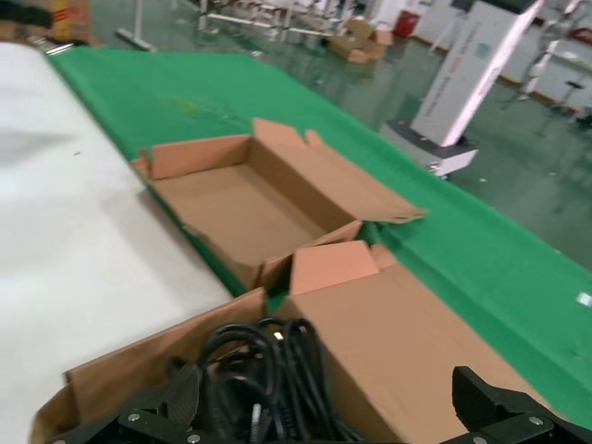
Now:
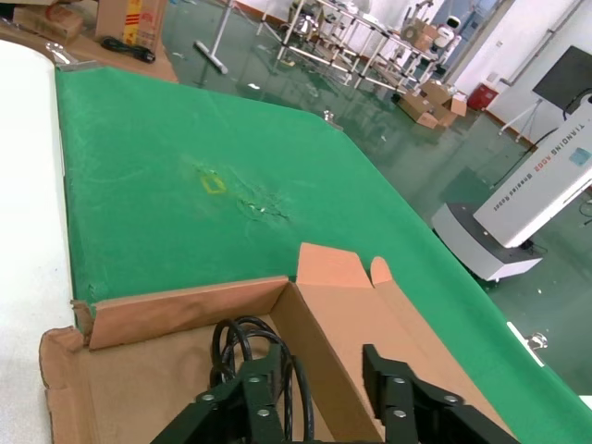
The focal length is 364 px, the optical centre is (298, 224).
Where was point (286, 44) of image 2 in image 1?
[204, 13]
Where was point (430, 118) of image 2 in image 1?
[360, 54]
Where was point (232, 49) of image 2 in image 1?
[154, 29]
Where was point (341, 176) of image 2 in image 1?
[276, 92]
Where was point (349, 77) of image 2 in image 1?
[274, 32]
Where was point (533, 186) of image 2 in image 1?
[452, 87]
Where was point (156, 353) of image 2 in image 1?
[187, 181]
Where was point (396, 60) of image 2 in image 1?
[315, 5]
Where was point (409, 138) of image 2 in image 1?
[346, 78]
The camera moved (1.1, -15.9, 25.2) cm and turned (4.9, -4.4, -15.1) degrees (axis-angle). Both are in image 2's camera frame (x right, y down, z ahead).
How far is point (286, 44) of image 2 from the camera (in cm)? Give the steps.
Match in image 1: (204, 13)
Lens distortion: small
With the camera's turn undone = (204, 13) rotated by (-4.9, 4.4, 15.1) degrees = (287, 42)
Shift in y = 42 − 44 = -2 px, too small to triangulate
Depth by eye ≈ 438.9 cm
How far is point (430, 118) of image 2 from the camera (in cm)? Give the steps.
Match in image 1: (360, 54)
Lens distortion: small
With the camera's turn undone = (360, 54) rotated by (-4.9, 4.4, 15.1) degrees = (424, 112)
Shift in x = 424 − 430 = -6 px, too small to triangulate
Depth by eye ≈ 473.4 cm
